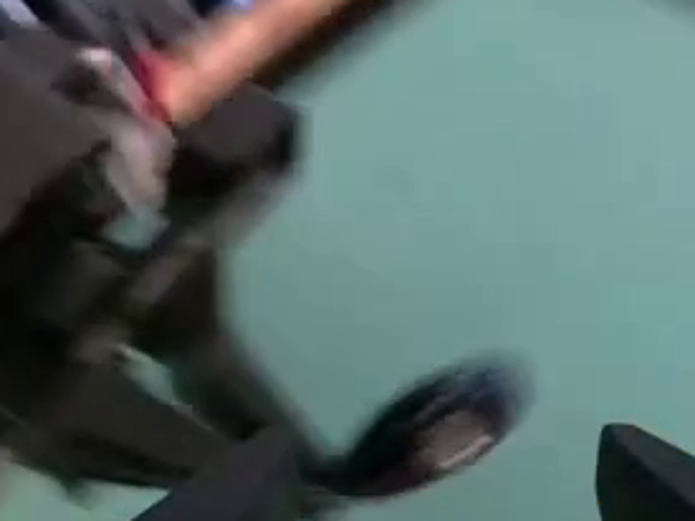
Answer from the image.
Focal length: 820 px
- the point at x=281, y=196 distance from viewpoint: 20.0 inches
- Euclidean distance the point at x=1, y=512 to the point at x=195, y=208: 11.2 inches
- the point at x=332, y=130 z-depth: 20.7 inches
- camera proximity the point at x=420, y=266 vs the point at x=195, y=208: the point at x=195, y=208
- distance from camera to the point at x=1, y=512: 17.6 inches
